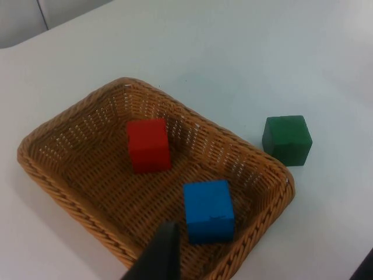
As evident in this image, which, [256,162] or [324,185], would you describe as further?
[324,185]

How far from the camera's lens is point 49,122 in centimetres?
45.8

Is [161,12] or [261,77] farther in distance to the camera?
[161,12]

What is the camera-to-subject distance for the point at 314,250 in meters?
0.408

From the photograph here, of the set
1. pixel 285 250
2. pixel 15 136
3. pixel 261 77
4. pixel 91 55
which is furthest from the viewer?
pixel 91 55

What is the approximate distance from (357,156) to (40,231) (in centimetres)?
42.1

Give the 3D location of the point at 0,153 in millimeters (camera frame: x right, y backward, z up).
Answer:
(-263, -505, -10)

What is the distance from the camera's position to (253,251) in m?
0.408

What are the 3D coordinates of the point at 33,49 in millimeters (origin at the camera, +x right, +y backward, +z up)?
(-286, -665, 178)

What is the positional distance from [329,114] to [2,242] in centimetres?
47.6

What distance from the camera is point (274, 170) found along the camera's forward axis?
40.7cm

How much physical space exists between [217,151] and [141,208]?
118 mm

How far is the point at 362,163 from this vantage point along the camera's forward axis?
1.596 ft

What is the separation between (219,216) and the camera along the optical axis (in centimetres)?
37.1

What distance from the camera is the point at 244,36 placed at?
684 mm

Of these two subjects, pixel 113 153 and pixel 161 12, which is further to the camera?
pixel 161 12

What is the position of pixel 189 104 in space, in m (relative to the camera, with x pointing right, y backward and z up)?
(0.001, -0.566, 0.067)

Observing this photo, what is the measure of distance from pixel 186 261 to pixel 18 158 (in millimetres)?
387

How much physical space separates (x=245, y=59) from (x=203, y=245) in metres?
0.578

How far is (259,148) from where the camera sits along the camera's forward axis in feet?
1.661

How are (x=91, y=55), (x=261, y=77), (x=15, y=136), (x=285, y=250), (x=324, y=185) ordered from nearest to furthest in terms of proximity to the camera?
(x=285, y=250) < (x=324, y=185) < (x=15, y=136) < (x=261, y=77) < (x=91, y=55)

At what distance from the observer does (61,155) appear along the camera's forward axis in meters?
0.474

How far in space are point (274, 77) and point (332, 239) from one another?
29.4 cm
